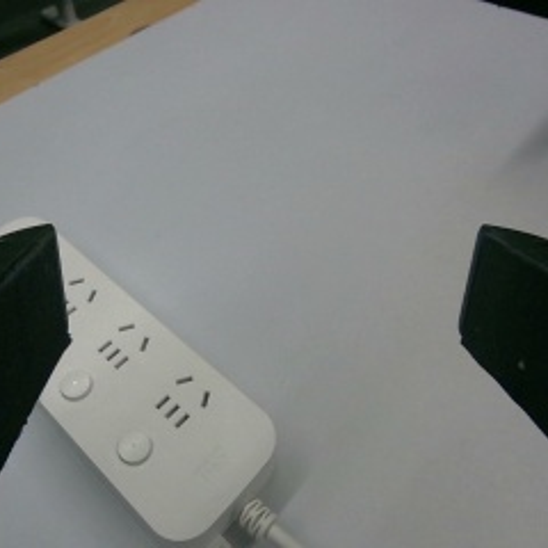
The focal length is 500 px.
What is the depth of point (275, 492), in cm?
22.9
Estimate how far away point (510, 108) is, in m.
0.419
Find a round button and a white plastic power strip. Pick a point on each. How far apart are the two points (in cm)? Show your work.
Round button: pixel (135, 441), depth: about 21.3 cm
White plastic power strip: pixel (163, 423), depth: about 21.9 cm
Difference across the image: about 1.3 cm
Depth difference = 21.9 - 21.3 = 0.6 cm
Distance = sqrt(difference across the image^2 + depth difference^2) = sqrt(1.3^2 + 0.6^2) = 1.4 cm
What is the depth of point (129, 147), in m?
0.391
